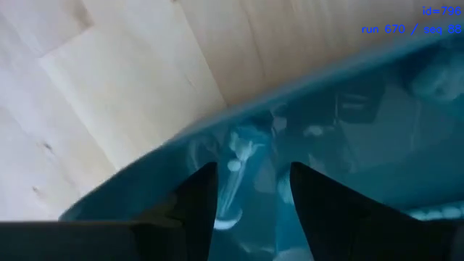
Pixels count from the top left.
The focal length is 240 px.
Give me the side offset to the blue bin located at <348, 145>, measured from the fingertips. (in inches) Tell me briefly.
Looks like 2.0 in right.
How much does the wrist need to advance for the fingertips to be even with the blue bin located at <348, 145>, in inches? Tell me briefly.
Approximately 0.7 in.
